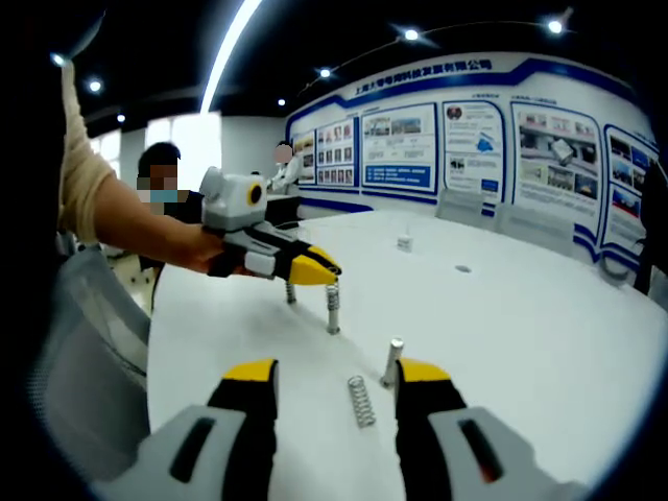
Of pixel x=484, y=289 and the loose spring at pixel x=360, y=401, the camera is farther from pixel x=484, y=289.
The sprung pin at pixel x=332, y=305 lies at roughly 253 millimeters from the camera.
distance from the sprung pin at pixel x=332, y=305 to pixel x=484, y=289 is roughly 309 millimeters
